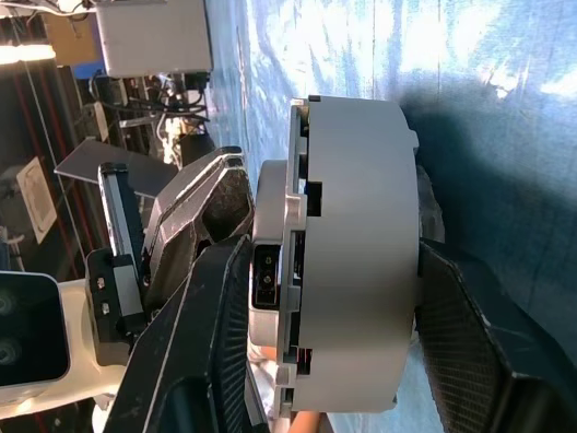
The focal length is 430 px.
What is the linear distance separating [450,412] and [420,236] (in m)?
0.036

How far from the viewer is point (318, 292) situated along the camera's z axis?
3.58 inches

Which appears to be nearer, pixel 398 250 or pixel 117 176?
pixel 398 250

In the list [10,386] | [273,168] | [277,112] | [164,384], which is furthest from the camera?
[277,112]

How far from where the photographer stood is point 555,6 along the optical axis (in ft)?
0.245

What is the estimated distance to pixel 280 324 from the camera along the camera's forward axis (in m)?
0.094

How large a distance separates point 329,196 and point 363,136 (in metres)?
0.021

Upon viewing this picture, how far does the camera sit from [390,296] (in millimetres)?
91

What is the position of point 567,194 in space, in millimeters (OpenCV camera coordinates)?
(50, -4, 78)

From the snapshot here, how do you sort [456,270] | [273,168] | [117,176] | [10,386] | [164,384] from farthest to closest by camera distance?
[117,176] → [10,386] → [273,168] → [456,270] → [164,384]

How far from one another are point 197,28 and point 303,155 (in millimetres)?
636

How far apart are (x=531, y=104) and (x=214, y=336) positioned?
0.234ft

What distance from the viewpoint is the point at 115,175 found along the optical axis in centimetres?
18.2

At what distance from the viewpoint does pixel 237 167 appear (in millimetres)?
101

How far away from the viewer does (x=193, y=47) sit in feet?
2.184

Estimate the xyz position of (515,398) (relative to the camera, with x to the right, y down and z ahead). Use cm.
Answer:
(3.2, 2.6, 6.2)

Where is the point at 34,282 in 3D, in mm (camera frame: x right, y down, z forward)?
(-90, 24, 151)

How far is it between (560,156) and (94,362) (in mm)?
164

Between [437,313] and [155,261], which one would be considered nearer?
[437,313]

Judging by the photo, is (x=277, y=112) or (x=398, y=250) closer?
(x=398, y=250)

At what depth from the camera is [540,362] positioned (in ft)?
0.204

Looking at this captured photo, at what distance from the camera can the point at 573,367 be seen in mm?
63
